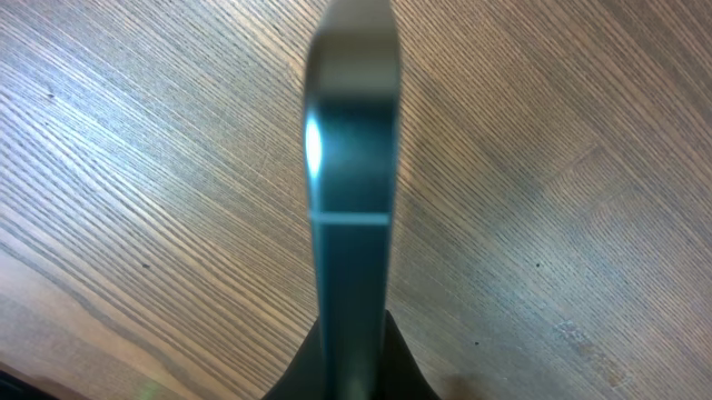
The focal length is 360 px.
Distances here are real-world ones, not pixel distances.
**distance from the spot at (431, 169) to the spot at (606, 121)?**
approximately 10.6 cm

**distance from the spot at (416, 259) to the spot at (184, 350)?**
approximately 20.4 cm

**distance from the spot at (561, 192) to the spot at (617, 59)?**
approximately 8.1 cm

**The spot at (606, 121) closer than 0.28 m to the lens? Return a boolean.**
true

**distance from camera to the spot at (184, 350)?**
approximately 29.2 cm

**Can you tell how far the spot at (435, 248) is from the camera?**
approximately 24.6 cm

